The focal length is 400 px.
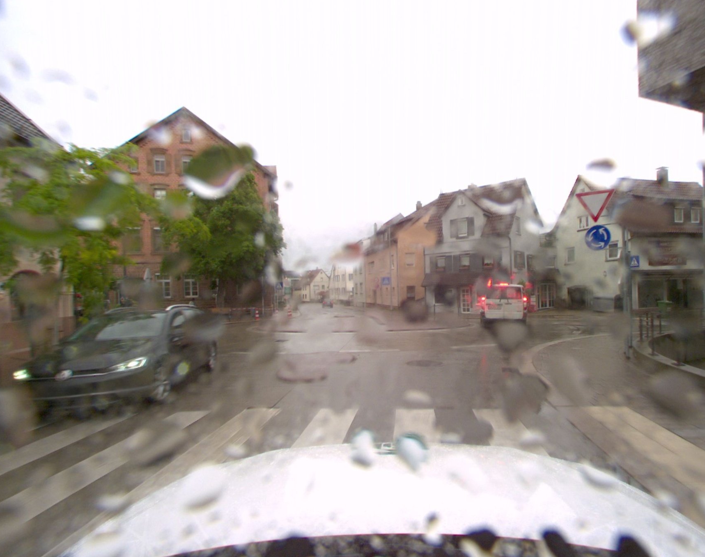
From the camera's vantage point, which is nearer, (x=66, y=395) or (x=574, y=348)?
(x=66, y=395)

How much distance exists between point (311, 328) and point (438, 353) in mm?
7713

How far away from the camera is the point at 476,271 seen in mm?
28260

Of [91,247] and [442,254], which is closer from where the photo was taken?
[91,247]

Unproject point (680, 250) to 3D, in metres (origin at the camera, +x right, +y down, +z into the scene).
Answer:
(22.81, -1.91, 25.75)

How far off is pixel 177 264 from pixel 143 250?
7572mm

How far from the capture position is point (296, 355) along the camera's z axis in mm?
10247

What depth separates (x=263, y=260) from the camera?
1293 inches

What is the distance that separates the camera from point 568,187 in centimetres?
892

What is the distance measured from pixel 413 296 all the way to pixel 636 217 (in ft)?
63.6

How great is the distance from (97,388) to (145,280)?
92.5 ft

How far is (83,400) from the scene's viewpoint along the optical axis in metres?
5.44

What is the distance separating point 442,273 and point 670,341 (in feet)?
65.8

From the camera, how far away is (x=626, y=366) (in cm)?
740

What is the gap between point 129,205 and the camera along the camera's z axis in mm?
9213

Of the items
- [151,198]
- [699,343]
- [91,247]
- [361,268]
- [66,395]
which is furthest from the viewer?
[361,268]

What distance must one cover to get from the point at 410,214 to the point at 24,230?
43715 mm

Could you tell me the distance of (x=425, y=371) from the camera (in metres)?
7.55

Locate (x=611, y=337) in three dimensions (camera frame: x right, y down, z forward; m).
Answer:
(7.93, 1.76, 11.42)

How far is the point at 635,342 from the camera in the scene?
8.74 m

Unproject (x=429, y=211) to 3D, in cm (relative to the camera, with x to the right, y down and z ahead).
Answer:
(773, -654, 3892)

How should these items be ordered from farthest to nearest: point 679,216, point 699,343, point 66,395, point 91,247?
point 679,216 > point 699,343 > point 91,247 > point 66,395

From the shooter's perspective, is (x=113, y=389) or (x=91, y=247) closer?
(x=113, y=389)
